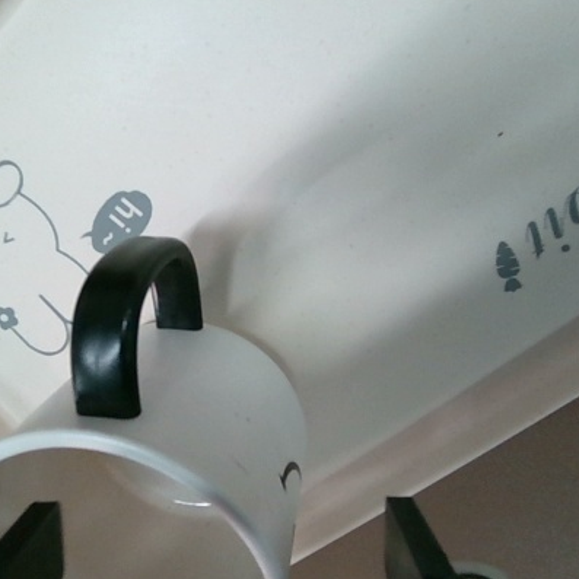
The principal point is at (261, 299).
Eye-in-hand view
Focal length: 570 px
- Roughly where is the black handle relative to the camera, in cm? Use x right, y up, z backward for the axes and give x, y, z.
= (-3.0, -0.7, -13.2)
